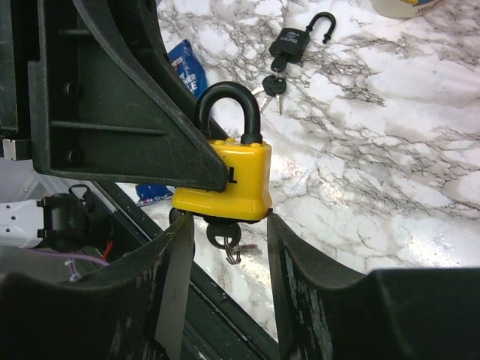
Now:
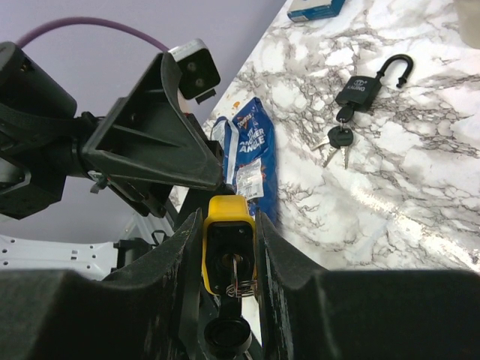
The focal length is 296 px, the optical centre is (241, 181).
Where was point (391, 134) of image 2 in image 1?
[319, 85]
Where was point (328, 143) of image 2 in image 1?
[263, 91]
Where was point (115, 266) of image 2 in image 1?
[42, 228]
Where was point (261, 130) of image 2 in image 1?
[193, 76]
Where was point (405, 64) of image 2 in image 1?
[329, 22]
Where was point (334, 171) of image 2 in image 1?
[270, 117]
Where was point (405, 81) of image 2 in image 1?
[329, 37]
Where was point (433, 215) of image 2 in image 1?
[353, 152]
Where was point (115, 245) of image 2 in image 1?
[38, 203]
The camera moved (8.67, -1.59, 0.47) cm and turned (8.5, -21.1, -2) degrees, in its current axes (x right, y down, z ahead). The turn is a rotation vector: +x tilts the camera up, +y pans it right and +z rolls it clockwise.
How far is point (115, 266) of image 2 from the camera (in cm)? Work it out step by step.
Match in image 1: (42, 228)
Lens distortion: small
Corrected for the turn = (42, 228) rotated by (-8.5, 21.1, 2) degrees = (168, 259)
Shift in x = 168 - 115 = 53 px
Pixels from centre = 168 - 241 = -73 px
Depth = (focal length * move right - pixels from centre * move ahead) / shift = (296 * 8.67 - (-73) * 0.47) / 53 = (2566.32 - (-34.31)) / 53 = 2600.63 / 53 = 49.1 cm
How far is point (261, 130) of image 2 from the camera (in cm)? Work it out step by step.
Match in image 1: (193, 76)
Lens distortion: small
Corrected for the turn = (193, 76) rotated by (-8.5, 21.1, 2) degrees = (306, 123)
Shift in x = 306 - 261 = 45 px
Pixels from centre = 306 - 241 = 65 px
Depth = (focal length * move right - pixels from centre * move ahead) / shift = (296 * 8.67 - 65 * 0.47) / 45 = (2566.32 - 30.55) / 45 = 2535.77 / 45 = 56.4 cm
